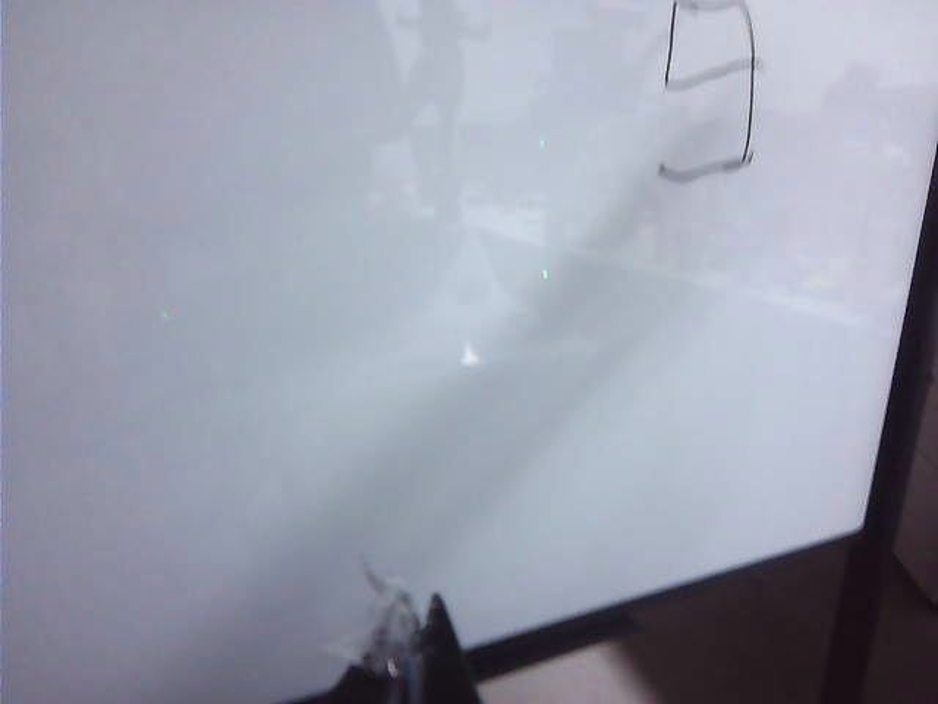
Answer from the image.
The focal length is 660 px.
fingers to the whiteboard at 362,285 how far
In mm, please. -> approx. 352mm
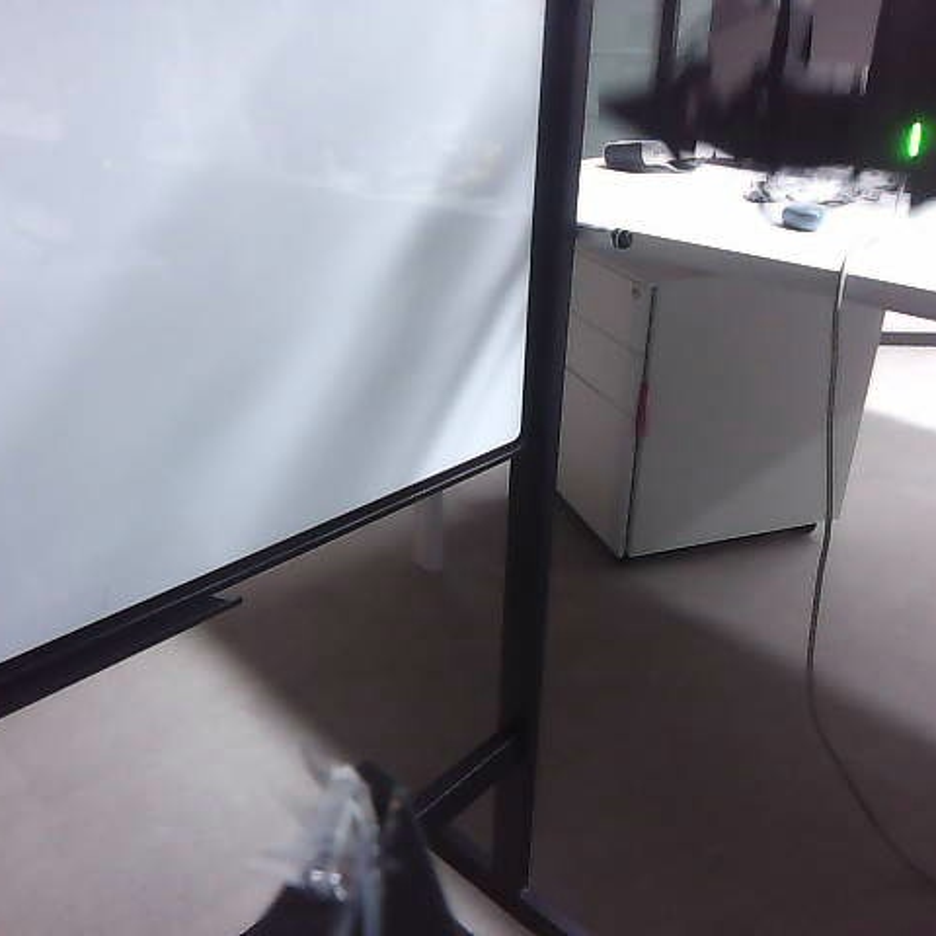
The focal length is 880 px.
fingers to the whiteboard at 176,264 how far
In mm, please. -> approx. 432mm
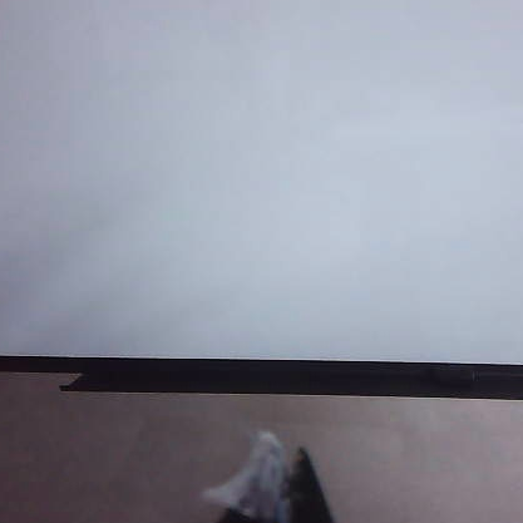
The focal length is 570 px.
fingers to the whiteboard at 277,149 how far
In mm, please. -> approx. 322mm
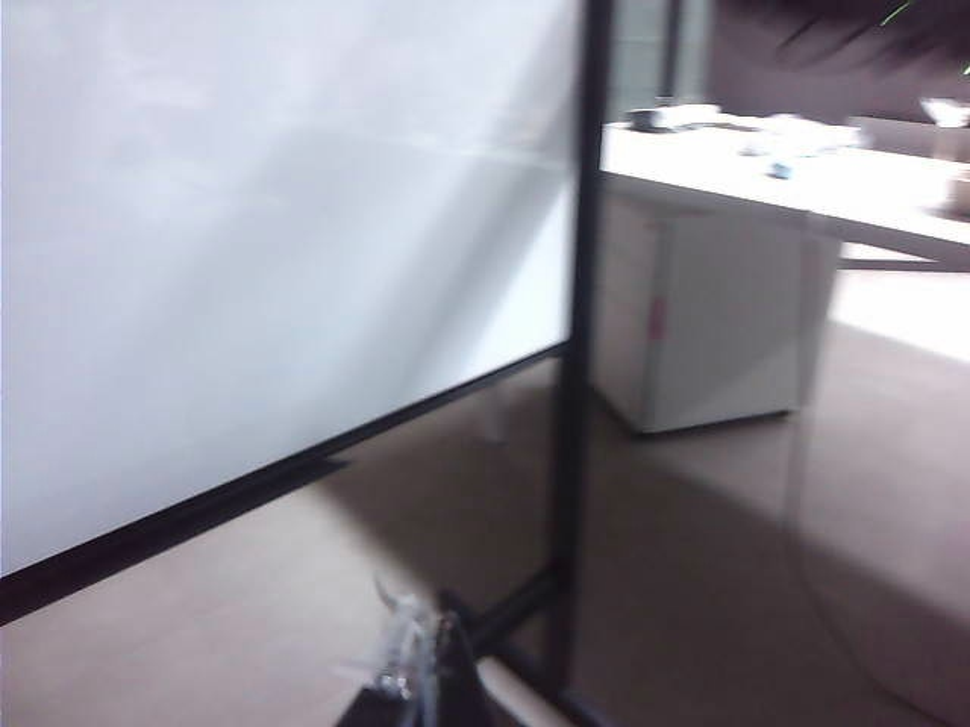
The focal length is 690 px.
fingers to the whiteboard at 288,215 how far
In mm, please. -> approx. 427mm
